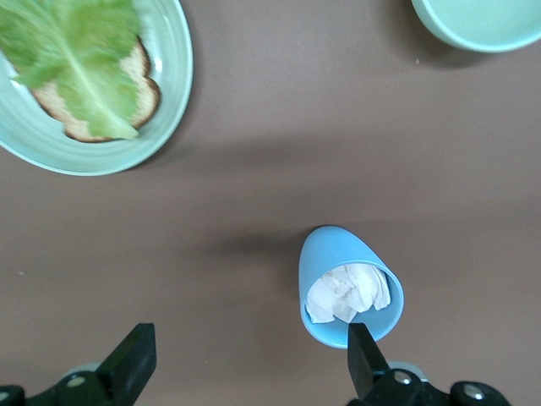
<question>tcp to the pale green bowl @ 482,25 along the approach axis, how far
A. 5 inches
B. 3 inches</question>
<answer>A</answer>
<question>Homework: given the wrist camera view, must the robot's hand move up or down to point directly at the pale green bowl @ 482,25?
A. down
B. up</question>
<answer>B</answer>
<question>Would the gripper have to move left or right to meet the cup @ 331,247?
A. left
B. right</question>
<answer>B</answer>
<question>Tell me the sideways distance I'd have to cover to line up with the pale green bowl @ 482,25.
A. 7 inches right
B. 7 inches left</question>
<answer>A</answer>
<question>How much farther forward along the gripper's axis is the cup @ 331,247 than the fingertips?
A. 1 inch
B. 5 inches
C. 2 inches
D. 9 inches</question>
<answer>B</answer>
